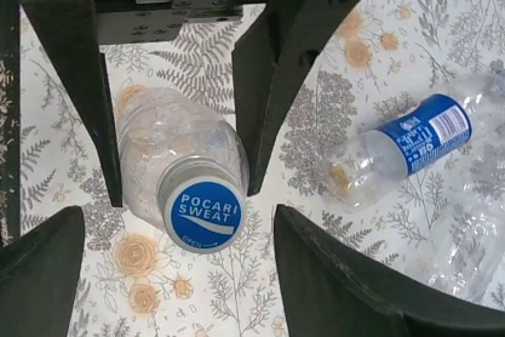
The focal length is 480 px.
[request] Splitting the photo into two halves along a vertical line through the gripper, is the bottle at (x=369, y=166) missing from the right or left part?
[reply] left
[request] If this image were mirrored left-to-right, would the cap at (x=200, y=198) then be to the right or left of the bottle at (x=369, y=166)?
[reply] right
[request] When rendering a z-buffer whose values increase with distance from the camera, which has the larger value, the bottle at (x=369, y=166) or the cap at (x=200, y=198)?
[reply] the bottle
[request] If a sensor reports each object's distance from the lens in meters, which reading would be higher, the bottle at (x=369, y=166) or the cap at (x=200, y=198)?
[reply] the bottle
